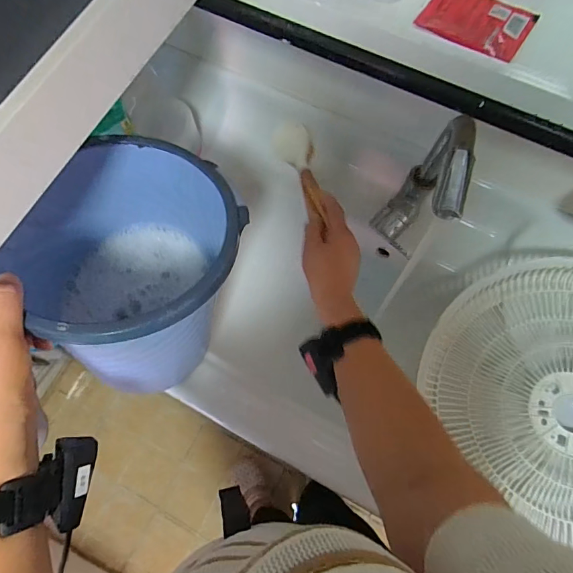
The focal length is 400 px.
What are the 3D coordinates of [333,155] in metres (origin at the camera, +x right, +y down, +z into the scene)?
(0.072, -0.202, 0.617)

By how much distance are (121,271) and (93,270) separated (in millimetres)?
35

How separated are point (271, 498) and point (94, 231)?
1.060 metres

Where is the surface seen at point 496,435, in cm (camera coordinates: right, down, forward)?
(27.0, 19.1, 51.5)

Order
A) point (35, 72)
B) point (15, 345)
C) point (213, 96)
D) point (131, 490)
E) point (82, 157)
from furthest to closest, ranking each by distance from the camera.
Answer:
point (131, 490) → point (213, 96) → point (82, 157) → point (15, 345) → point (35, 72)

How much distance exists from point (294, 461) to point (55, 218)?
1.353ft

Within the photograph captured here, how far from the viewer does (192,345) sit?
54.3cm

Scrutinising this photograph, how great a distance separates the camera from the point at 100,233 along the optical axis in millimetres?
492

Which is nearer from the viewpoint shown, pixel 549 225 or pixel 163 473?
pixel 549 225

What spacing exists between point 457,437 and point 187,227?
44.7cm

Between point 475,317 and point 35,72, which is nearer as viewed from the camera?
point 35,72

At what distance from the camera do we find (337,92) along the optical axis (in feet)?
1.848

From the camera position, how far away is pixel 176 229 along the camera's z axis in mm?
511

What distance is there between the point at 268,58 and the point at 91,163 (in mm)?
300

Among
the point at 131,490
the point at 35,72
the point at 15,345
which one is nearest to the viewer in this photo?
the point at 35,72

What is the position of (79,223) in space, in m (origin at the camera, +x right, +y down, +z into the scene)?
(-0.240, -0.073, 0.464)

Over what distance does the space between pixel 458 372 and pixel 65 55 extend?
1.792ft

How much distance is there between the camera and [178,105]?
1.914 feet

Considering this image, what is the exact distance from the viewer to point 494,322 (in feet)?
1.837

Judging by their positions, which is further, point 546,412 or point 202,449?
point 202,449

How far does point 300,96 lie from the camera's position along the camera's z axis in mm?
584

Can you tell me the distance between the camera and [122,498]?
124.7 cm

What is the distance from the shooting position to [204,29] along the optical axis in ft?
1.821
